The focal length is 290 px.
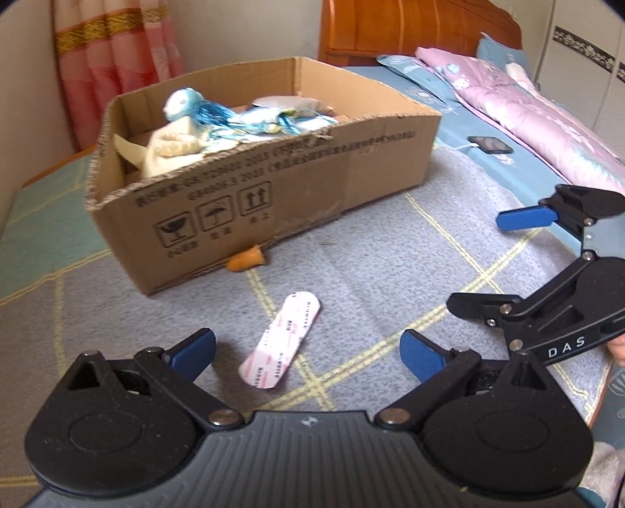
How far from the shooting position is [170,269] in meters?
0.162

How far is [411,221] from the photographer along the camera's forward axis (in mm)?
228

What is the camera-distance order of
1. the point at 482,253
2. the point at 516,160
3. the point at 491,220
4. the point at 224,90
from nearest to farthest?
the point at 482,253 → the point at 491,220 → the point at 224,90 → the point at 516,160

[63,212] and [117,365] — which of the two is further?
[63,212]

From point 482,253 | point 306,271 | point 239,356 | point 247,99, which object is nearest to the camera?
point 239,356

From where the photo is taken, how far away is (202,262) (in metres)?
0.174

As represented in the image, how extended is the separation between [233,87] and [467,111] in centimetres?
83.2

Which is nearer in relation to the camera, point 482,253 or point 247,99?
point 482,253

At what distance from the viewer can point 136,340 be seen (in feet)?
0.486

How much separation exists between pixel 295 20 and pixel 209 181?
1.229 m

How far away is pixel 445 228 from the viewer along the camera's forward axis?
226 millimetres

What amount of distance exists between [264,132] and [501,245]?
0.237 meters

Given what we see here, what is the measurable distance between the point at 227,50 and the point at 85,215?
1.037 meters

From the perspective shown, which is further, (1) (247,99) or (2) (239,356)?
(1) (247,99)

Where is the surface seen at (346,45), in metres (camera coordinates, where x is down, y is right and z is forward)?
(-0.856, 0.149, 0.910)

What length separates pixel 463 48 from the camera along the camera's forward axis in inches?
43.27

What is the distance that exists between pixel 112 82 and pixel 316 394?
0.777m

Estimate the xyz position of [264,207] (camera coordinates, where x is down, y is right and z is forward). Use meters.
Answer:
(-0.033, -0.026, 0.171)

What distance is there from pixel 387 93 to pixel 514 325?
22.6 cm

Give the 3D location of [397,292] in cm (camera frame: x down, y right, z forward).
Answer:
(2.0, 5.8, 18.2)

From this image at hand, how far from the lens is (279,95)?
358mm

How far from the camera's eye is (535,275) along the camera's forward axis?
194 millimetres

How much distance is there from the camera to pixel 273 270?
188mm
